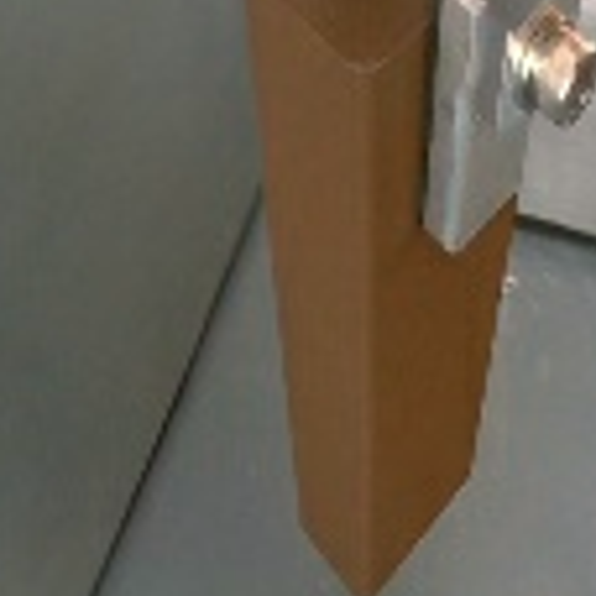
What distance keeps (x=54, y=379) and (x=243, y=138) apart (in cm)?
14.7

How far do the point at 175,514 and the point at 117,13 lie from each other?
178 millimetres

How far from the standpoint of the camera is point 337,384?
0.580 feet

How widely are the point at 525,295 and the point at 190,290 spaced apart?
0.17 meters

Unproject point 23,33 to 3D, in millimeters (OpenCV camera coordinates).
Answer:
(-116, -84, 360)

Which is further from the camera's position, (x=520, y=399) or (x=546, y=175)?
(x=546, y=175)

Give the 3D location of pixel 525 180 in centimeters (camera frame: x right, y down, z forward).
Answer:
(11.9, -4.6, 41.9)

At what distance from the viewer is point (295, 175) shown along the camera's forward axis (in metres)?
0.14

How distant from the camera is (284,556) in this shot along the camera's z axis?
13.75 inches

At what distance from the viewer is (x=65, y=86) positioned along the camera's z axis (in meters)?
0.37

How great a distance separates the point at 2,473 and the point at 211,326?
0.390 feet

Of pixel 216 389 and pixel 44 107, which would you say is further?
pixel 216 389

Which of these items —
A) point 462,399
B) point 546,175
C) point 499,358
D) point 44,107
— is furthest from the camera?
point 546,175

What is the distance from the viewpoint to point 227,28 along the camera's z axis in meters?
0.44

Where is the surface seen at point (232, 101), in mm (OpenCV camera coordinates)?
(-33, -77, 436)

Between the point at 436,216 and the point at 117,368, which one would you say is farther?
the point at 117,368

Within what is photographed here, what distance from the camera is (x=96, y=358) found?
358 millimetres

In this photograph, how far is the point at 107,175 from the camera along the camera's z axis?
1.234ft

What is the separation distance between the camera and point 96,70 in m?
0.38

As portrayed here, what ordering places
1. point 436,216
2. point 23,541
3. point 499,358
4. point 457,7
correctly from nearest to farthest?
point 457,7 → point 436,216 → point 23,541 → point 499,358

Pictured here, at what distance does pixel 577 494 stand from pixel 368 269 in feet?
0.82

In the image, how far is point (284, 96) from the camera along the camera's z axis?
0.14 metres

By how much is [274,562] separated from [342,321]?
0.20m
